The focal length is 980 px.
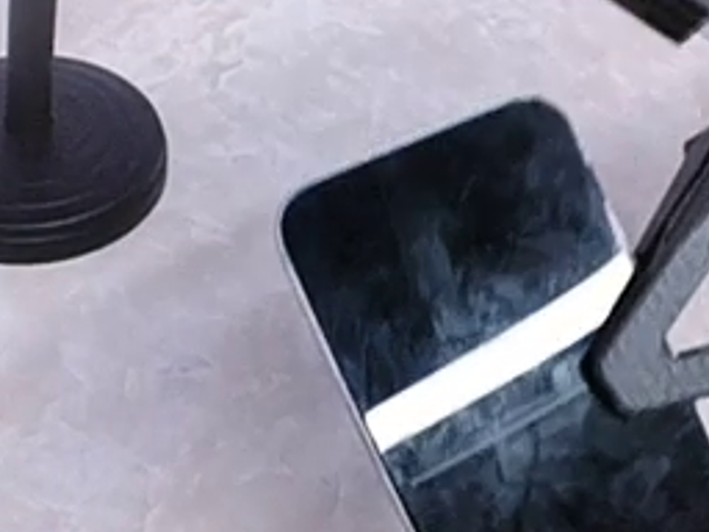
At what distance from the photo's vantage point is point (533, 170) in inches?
7.98

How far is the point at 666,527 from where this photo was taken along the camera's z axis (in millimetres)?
199

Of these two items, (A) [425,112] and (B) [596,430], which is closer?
(B) [596,430]

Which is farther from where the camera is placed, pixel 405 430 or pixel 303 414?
pixel 303 414

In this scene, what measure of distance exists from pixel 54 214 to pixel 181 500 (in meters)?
0.12

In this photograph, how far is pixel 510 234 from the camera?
20.1cm

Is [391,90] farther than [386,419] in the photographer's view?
Yes

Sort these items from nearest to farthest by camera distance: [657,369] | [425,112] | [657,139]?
[657,369], [425,112], [657,139]

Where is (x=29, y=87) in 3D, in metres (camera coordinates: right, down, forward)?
(-0.121, -0.066, 0.346)

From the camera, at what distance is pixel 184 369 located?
32.3 centimetres

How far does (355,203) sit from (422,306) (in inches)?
0.98

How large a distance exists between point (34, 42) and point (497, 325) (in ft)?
0.71

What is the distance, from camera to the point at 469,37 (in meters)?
0.52

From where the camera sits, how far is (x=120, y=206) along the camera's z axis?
0.35 metres

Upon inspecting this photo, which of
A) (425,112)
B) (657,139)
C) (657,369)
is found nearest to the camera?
(657,369)

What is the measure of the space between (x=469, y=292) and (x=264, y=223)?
7.62 inches

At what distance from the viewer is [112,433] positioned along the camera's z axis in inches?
11.78

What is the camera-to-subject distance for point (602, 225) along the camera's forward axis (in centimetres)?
20.4

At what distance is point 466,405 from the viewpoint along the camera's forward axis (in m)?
0.20

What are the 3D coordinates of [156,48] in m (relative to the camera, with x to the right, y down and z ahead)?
(-0.095, -0.102, 0.452)

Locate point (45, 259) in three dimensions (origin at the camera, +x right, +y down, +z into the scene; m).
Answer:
(-0.111, -0.003, 0.342)

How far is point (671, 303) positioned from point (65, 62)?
0.30 metres

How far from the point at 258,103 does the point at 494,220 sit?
0.26 m
